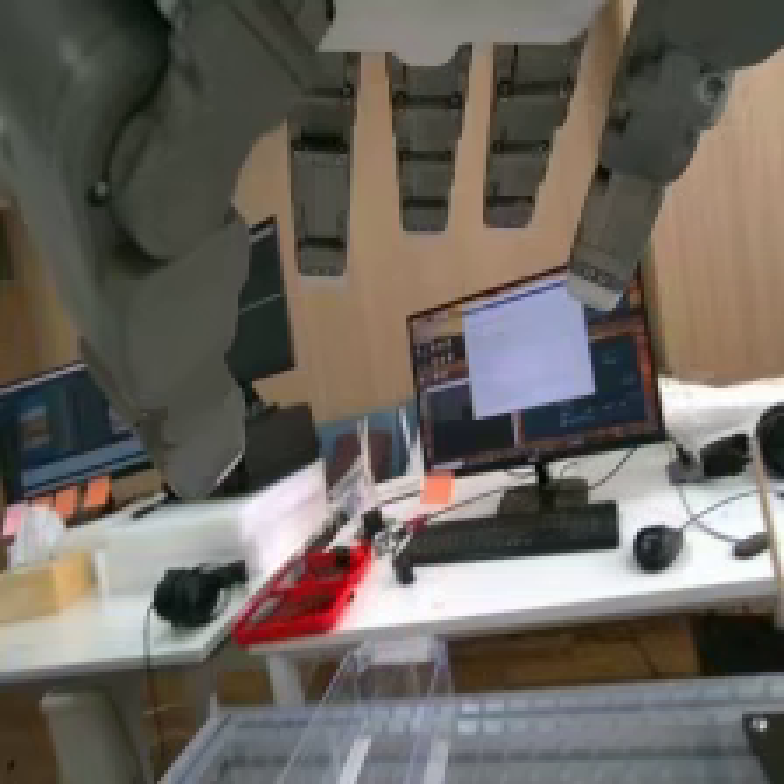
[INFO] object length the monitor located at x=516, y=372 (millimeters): 523
